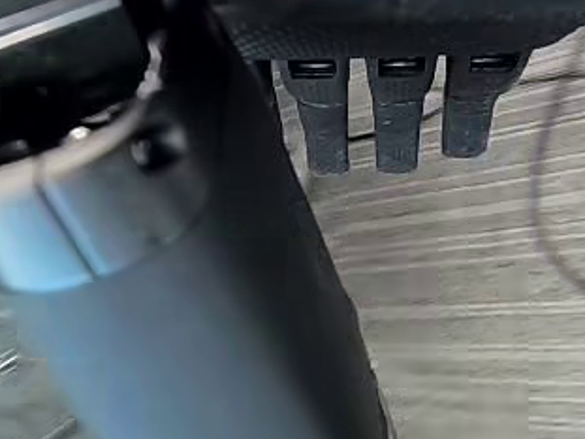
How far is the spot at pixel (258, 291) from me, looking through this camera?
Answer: Roughly 59 millimeters.
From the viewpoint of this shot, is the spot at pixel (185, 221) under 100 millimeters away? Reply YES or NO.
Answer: YES.
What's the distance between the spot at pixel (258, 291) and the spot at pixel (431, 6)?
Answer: Roughly 35 millimeters.
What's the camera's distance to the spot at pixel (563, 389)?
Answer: Roughly 554 millimeters.
